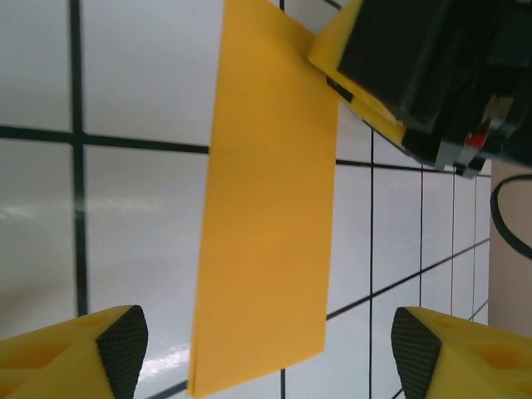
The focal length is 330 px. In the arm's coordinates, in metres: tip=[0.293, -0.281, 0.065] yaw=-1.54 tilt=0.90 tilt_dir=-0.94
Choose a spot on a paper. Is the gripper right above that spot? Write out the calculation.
Paper: pixel (266, 208)
Spot straight below the gripper: (169, 285)
Error right in the picture ≈ 0.054 m
Error up in the picture ≈ 0.031 m
Picture right, in the arm's axes = (cos(yaw), sin(yaw)) = (cos(-1.54), sin(-1.54)) = (0.031, -1.000)
Picture up, in the arm's axes = (-sin(yaw), cos(yaw)) = (1.000, 0.031)
Move = error right * picture right + error up * picture up = 0.054 * (0.031, -1.000) + 0.031 * (1.000, 0.031) = (0.033, -0.053) m
Goal = tip + move = (0.293, -0.281) + (0.033, -0.053) = (0.326, -0.334) m
Distance to move = sqrt(0.033^2 + (-0.053)^2) = 0.062 m
Lined up (within 0.02 m)? 0.062 >= 0.02, so no
